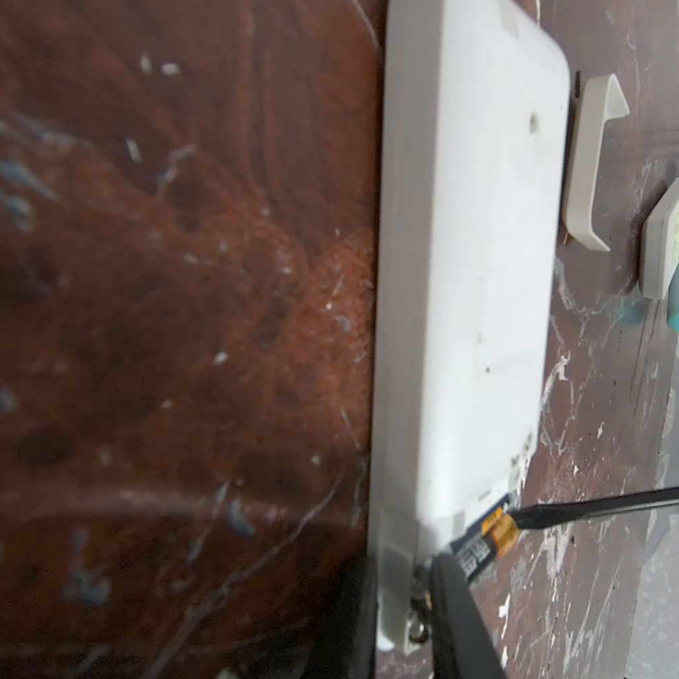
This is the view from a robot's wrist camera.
Depth-wise, along the approach, the batteries seen at (488,542) lies in front of the fingers by 1.4 centimetres.
The left/right gap between the gripper fingers and the batteries seen at (488,542) measures 2.1 centimetres to the right.
